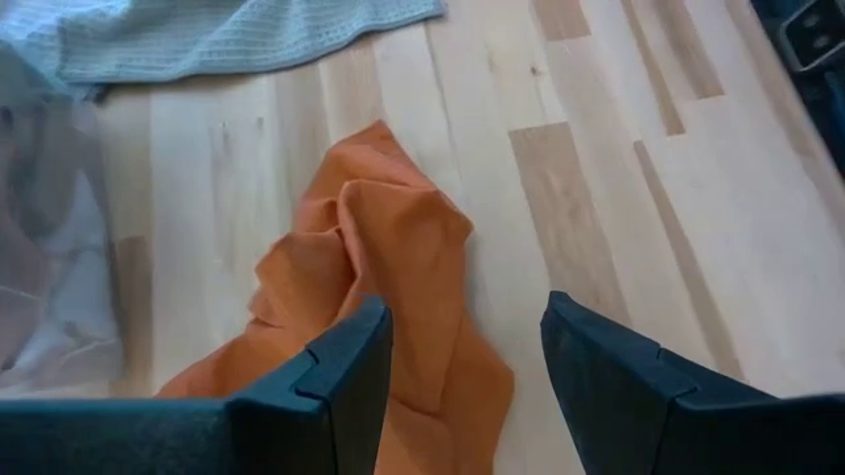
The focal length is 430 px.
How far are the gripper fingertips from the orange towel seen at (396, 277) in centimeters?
approx 11.2 cm
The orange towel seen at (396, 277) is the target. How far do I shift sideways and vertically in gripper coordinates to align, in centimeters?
2.6 cm left, 3.6 cm down
